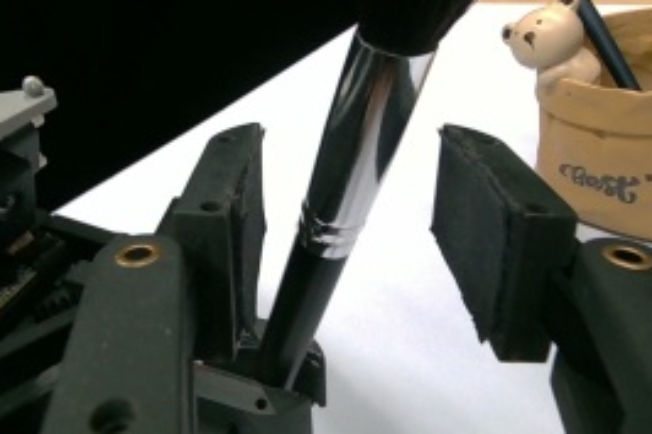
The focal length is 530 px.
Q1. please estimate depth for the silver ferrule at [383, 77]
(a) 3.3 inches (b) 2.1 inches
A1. a

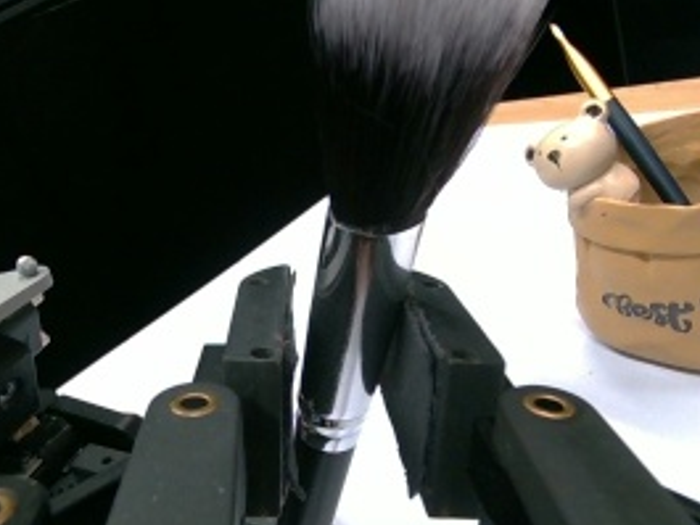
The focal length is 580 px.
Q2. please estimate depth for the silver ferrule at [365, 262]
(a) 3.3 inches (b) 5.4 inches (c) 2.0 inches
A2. a

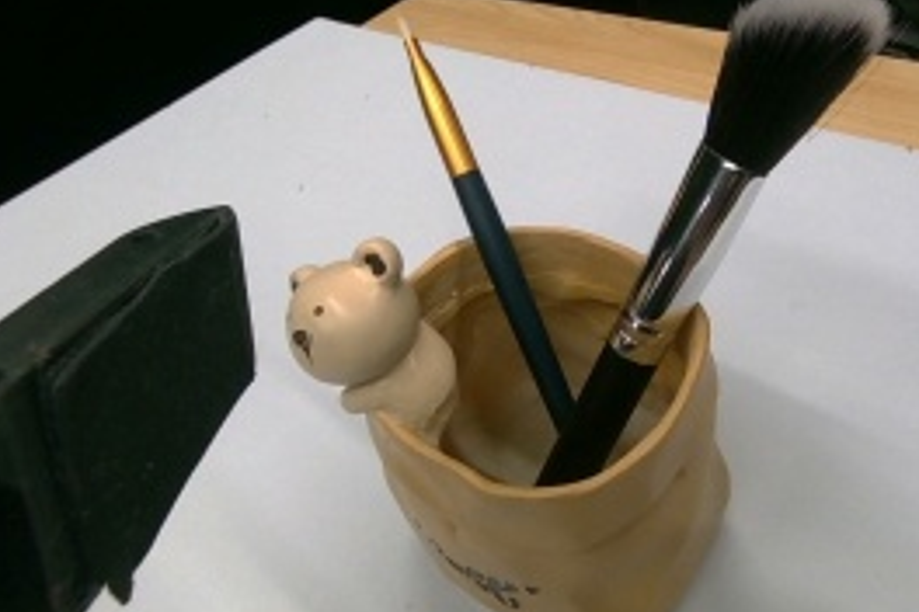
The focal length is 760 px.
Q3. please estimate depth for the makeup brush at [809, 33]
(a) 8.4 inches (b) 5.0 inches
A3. b

